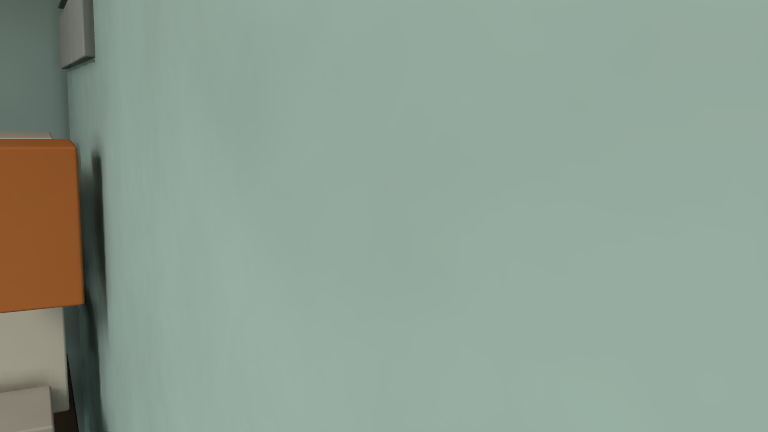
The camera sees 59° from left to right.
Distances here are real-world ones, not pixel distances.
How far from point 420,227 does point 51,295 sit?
1.04m

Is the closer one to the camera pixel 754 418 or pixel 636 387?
pixel 754 418

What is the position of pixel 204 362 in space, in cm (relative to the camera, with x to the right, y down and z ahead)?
(-12.5, 10.2, 46.9)

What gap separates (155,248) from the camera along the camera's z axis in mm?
637

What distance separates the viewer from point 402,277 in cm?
20.7

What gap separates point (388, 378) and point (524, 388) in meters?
0.07

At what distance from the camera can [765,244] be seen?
0.338 feet

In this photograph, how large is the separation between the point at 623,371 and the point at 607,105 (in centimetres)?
5.1

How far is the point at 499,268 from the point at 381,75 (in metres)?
0.08

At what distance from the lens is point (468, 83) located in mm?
170

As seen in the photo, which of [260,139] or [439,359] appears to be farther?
[260,139]

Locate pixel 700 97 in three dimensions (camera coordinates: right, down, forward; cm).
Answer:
(5.2, -2.0, 11.2)

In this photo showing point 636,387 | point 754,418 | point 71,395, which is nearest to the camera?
point 754,418

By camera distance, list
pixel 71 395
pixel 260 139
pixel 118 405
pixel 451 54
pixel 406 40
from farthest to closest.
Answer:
pixel 71 395, pixel 118 405, pixel 260 139, pixel 406 40, pixel 451 54

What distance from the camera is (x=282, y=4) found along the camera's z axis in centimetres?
28.9

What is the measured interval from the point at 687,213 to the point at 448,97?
7.9 cm

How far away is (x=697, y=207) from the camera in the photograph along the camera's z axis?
0.11m

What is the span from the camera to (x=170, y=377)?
23.63 inches

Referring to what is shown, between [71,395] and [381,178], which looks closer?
[381,178]

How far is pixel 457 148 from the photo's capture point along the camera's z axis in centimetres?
17.6

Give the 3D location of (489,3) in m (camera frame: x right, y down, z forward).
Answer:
(0.025, -0.051, 0.161)

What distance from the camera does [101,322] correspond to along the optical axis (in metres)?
1.27

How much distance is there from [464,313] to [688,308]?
0.07m
